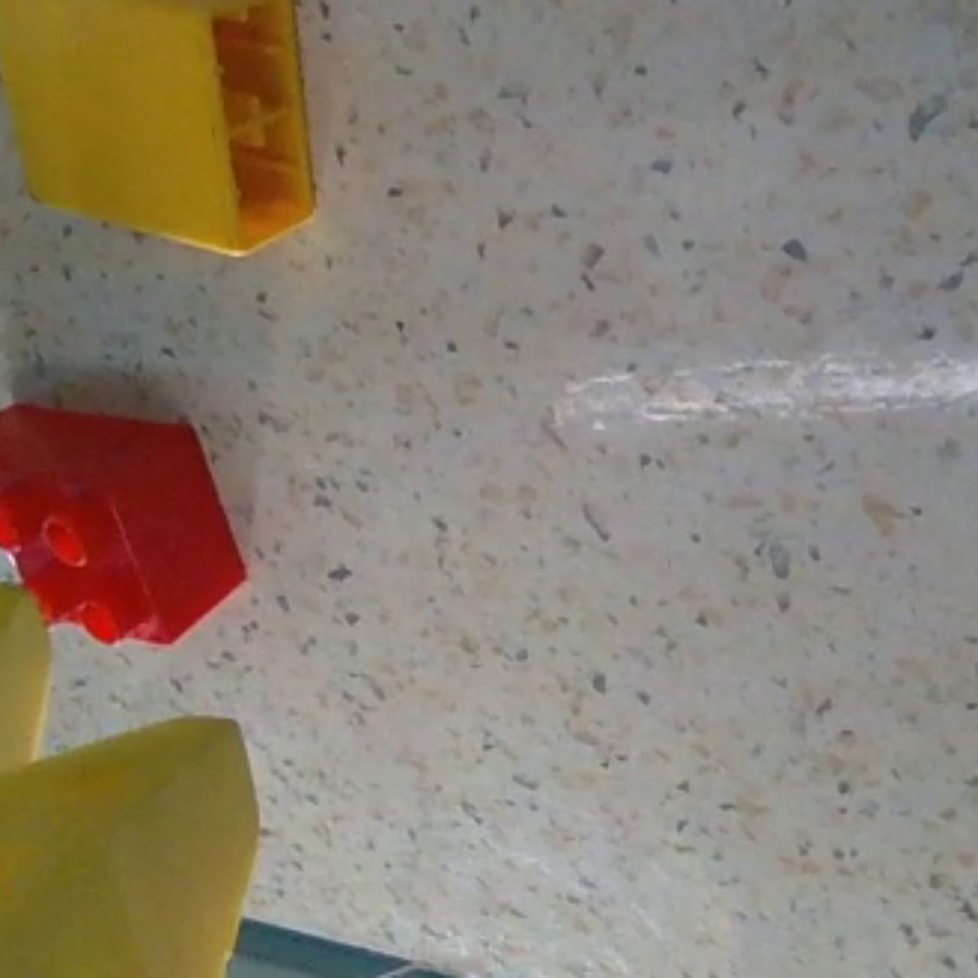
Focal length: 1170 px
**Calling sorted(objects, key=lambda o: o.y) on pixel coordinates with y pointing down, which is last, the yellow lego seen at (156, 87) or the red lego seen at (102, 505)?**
the red lego

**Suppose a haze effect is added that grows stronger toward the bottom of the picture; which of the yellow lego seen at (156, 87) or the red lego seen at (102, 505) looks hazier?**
the red lego

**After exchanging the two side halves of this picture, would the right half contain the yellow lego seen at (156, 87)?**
yes

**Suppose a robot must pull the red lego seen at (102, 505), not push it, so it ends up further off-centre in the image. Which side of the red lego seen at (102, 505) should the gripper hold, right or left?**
left

